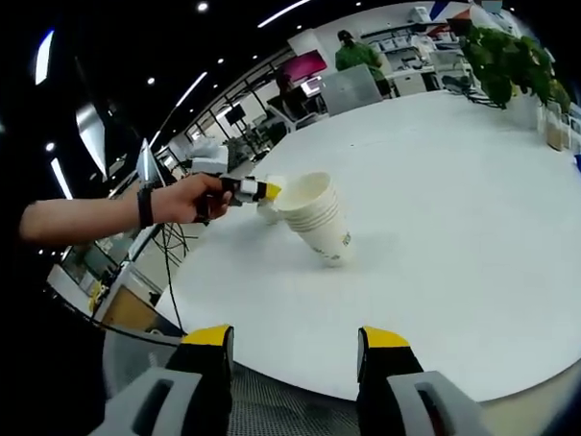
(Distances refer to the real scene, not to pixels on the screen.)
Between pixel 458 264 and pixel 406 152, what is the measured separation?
32.0 cm

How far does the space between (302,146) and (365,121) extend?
0.933 ft

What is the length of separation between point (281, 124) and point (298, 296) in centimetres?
398.7

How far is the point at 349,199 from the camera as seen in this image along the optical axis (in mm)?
377

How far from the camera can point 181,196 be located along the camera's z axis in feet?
0.97

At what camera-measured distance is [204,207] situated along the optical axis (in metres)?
0.33

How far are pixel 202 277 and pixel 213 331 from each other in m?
0.40

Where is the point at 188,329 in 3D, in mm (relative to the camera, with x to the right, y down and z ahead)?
(-204, 219, 319)

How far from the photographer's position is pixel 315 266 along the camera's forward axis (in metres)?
0.29

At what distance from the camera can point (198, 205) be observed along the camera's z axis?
328 millimetres

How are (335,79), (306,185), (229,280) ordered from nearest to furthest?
(306,185) → (229,280) → (335,79)

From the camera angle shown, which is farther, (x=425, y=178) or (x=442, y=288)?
(x=425, y=178)

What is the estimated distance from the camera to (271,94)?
4310mm

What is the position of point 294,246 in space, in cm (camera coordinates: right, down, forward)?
(0.7, 5.0, 35.5)

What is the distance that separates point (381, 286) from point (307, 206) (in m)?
0.13

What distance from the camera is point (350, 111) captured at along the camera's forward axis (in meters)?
0.97

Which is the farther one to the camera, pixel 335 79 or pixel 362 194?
pixel 335 79

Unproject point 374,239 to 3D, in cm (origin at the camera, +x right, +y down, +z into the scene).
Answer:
(12.0, 3.0, 27.3)

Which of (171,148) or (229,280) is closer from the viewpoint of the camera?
(229,280)

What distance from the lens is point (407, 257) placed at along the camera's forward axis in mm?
220

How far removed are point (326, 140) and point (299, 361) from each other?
2.382 ft

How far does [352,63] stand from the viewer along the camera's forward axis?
1591 mm

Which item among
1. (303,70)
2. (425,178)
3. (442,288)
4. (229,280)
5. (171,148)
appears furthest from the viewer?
(171,148)
